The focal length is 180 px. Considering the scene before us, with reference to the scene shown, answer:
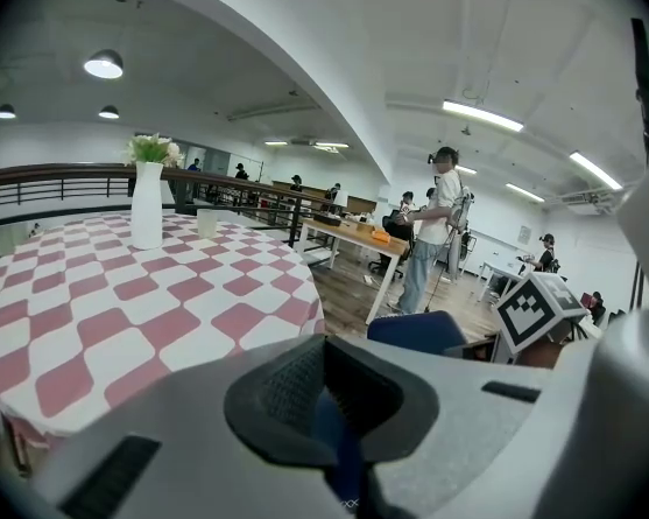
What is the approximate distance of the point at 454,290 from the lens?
3207 millimetres

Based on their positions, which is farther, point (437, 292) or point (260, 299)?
point (437, 292)

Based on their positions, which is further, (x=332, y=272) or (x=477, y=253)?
(x=477, y=253)

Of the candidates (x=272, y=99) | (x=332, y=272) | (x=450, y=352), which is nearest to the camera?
(x=450, y=352)

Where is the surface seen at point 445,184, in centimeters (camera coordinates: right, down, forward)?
(105.4, -63.9, 128.1)

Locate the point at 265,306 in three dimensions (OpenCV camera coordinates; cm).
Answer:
(-11.7, 9.3, 33.5)

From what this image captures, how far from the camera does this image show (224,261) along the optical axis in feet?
1.484

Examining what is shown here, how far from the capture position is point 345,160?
5485mm

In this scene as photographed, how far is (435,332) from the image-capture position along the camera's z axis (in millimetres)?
325

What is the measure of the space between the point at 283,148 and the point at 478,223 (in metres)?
7.211

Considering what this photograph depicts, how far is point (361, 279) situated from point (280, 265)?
7.271ft

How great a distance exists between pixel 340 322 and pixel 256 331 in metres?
1.373

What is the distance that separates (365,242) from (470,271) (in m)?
5.523

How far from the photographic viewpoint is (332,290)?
2.063 m

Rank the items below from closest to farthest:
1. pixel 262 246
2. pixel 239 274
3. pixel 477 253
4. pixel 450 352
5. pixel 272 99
pixel 450 352 → pixel 239 274 → pixel 262 246 → pixel 272 99 → pixel 477 253

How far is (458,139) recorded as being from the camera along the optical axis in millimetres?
3246

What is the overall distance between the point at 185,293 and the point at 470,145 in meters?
5.803

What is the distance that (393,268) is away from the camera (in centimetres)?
139.9

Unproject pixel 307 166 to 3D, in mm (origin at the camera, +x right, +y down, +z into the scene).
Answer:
(-637, -3386, 5906)

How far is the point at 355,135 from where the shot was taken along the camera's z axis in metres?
2.497

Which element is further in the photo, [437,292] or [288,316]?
[437,292]

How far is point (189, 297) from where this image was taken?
0.281m

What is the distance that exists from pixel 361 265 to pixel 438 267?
120.19 inches
